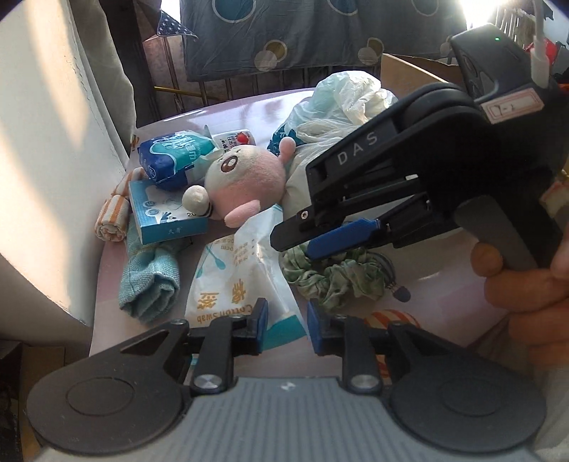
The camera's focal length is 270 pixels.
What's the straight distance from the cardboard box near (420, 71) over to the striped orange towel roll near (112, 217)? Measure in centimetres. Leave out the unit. 44.6
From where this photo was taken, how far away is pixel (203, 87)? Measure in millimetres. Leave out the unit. 1274
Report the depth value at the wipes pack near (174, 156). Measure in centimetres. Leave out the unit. 25.2
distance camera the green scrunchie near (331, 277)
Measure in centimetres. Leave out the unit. 19.6
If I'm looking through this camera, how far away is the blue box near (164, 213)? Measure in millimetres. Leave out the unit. 234
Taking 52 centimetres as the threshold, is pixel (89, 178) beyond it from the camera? nope
